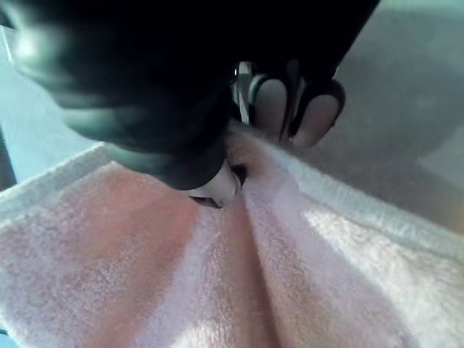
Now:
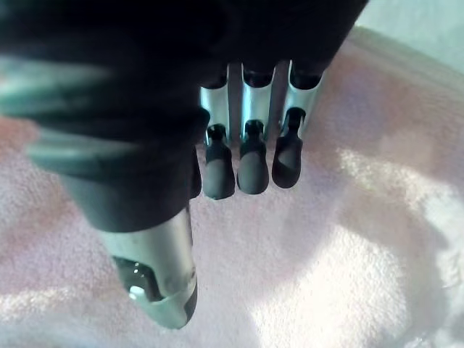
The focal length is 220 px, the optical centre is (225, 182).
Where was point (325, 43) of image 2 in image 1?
on the gripper
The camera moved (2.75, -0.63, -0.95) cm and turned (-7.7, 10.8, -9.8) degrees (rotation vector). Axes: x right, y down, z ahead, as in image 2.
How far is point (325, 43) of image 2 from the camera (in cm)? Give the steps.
In image 1: it moves with the camera, so can't triangulate
Depth by eye ≈ 7.0 cm
